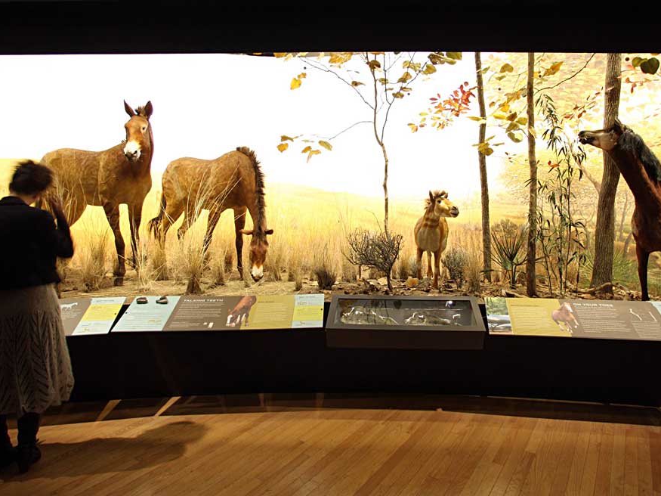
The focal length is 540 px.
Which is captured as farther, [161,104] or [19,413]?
[161,104]

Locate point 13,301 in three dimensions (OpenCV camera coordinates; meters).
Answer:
(-1.54, 0.26, 2.78)

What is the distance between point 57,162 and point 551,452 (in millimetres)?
4106

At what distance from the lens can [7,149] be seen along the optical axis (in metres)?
4.46

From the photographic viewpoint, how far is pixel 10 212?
2.77 metres

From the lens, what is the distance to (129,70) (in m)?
4.42

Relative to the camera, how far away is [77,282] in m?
4.36

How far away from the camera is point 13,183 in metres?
2.87

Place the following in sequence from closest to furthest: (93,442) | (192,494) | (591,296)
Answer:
1. (192,494)
2. (93,442)
3. (591,296)

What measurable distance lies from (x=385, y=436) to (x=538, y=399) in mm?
1343

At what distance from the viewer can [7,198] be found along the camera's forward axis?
286cm

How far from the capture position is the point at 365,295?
157 inches

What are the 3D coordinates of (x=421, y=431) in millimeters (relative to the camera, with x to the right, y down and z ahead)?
(588, 1171, 3433)

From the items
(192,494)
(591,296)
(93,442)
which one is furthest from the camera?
(591,296)

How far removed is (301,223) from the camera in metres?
4.42

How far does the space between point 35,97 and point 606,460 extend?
4.76 meters

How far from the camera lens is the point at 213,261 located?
4.39 m

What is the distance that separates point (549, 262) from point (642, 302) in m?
0.71

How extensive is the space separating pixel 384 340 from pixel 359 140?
5.57 feet

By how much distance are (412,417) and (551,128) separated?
240 centimetres

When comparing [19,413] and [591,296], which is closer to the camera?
[19,413]

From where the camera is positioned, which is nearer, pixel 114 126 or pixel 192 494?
pixel 192 494

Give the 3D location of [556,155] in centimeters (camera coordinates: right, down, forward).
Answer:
(175, -72, 407)
